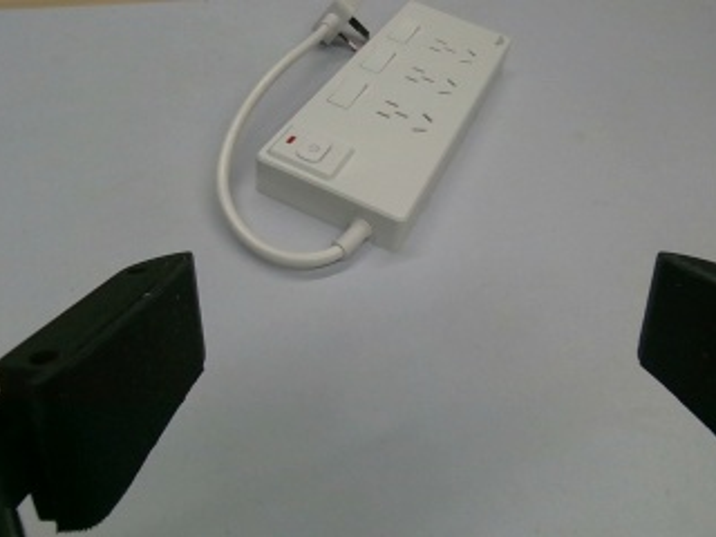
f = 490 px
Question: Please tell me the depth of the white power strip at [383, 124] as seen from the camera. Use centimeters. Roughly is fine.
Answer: 28 centimeters

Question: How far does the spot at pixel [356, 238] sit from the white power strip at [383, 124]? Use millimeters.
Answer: 79 millimeters

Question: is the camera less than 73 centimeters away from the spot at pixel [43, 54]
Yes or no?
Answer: Yes

